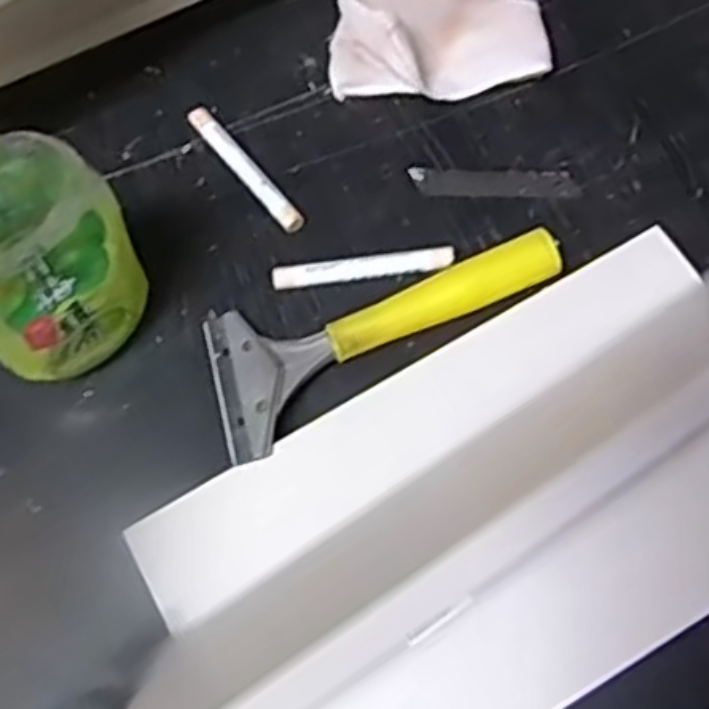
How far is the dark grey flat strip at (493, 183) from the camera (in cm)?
59.2
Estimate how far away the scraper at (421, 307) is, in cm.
54.0
